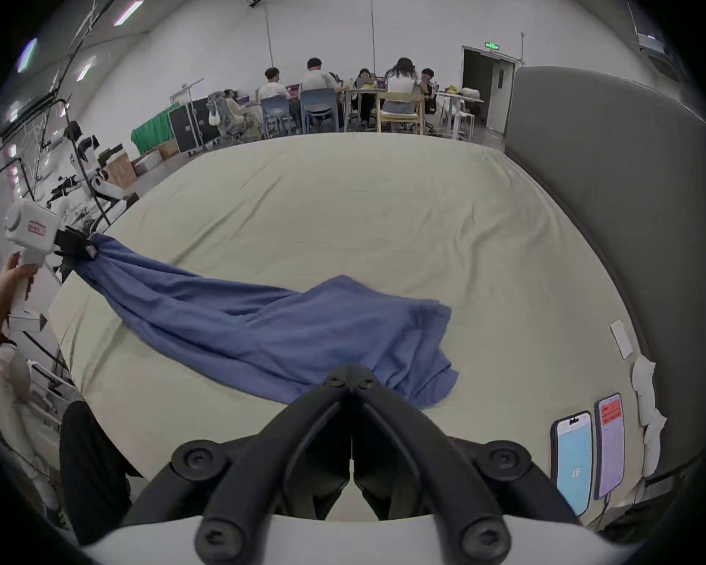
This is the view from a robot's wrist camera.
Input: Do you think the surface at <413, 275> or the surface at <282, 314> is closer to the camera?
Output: Measured from the camera, the closer of the surface at <413, 275> and the surface at <282, 314> is the surface at <282, 314>.
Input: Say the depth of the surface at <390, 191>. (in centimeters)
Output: Seen from the camera, the surface at <390, 191> lies at a depth of 52.7 cm.
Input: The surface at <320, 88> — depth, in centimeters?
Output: Looking through the camera, the surface at <320, 88> is about 207.9 cm away.
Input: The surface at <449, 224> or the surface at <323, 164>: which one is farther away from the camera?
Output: When the surface at <449, 224> and the surface at <323, 164> are compared by camera distance, the farther is the surface at <323, 164>.
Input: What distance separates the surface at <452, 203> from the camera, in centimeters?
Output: The z-distance from the camera to the surface at <452, 203> is 48.9 cm.
